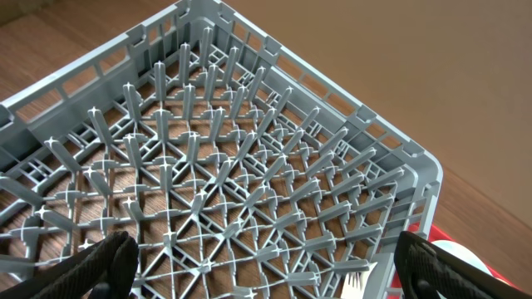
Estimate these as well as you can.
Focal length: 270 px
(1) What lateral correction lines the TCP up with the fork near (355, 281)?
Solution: That's 12.8 centimetres right.
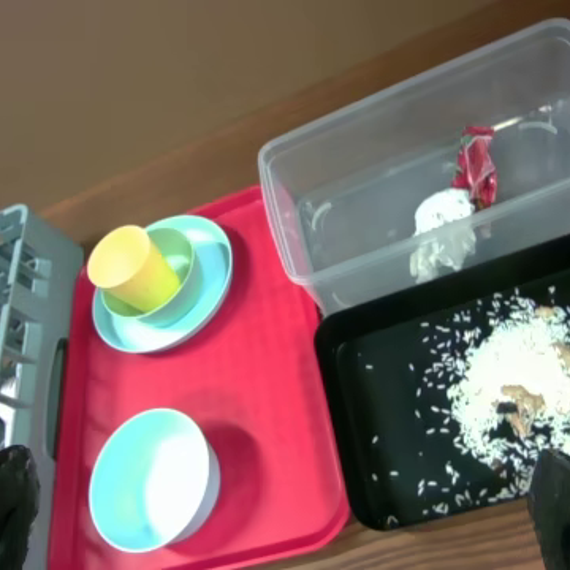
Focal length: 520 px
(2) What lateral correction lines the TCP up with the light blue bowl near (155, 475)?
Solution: That's 12.3 centimetres left.
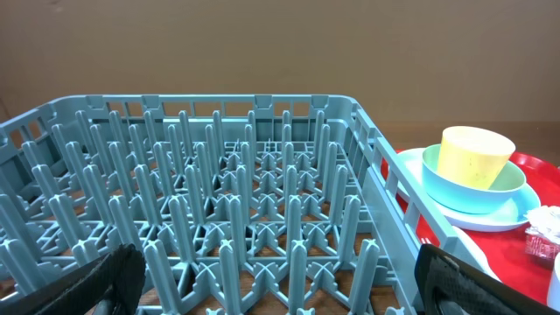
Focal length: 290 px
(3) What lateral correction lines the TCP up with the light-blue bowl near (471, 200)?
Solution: That's 23.4 centimetres right.
